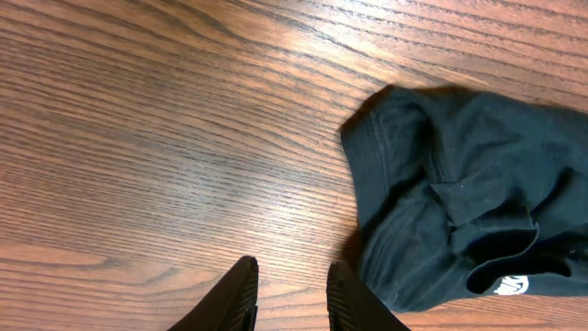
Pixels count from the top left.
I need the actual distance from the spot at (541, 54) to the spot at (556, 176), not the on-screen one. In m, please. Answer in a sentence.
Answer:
In the real scene, the spot at (541, 54) and the spot at (556, 176) are separated by 0.064 m, point to point.
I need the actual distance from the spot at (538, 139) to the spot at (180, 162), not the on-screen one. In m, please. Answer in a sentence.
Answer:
In the real scene, the spot at (538, 139) and the spot at (180, 162) are separated by 0.184 m, point to point.
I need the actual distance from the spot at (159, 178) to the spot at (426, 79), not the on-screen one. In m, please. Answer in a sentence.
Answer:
In the real scene, the spot at (159, 178) and the spot at (426, 79) are separated by 0.150 m, point to point.
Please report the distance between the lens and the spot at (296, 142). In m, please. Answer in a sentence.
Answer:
Along the camera's viewing axis, the spot at (296, 142) is 0.159 m out.
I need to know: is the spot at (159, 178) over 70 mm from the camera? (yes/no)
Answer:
yes
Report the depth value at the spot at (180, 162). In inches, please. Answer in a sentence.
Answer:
The distance from the camera to the spot at (180, 162) is 6.3 in.
